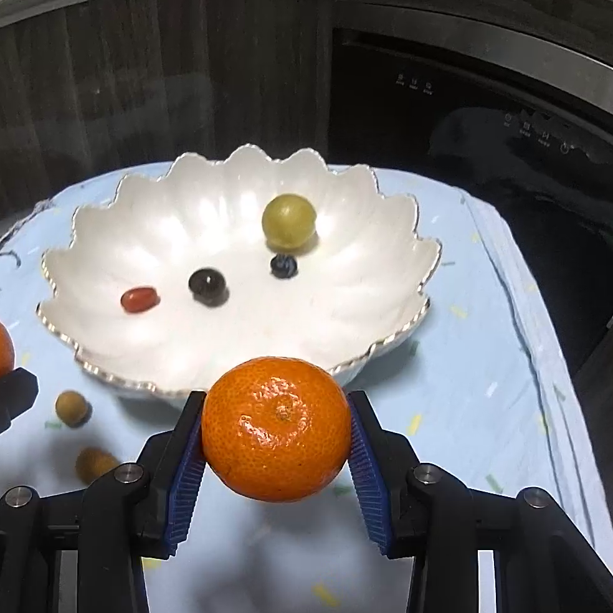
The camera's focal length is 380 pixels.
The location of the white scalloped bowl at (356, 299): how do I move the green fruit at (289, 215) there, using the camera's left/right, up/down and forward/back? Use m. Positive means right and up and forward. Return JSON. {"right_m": 0.050, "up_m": -0.070, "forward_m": -0.025}
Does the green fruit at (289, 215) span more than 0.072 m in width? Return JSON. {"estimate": false}
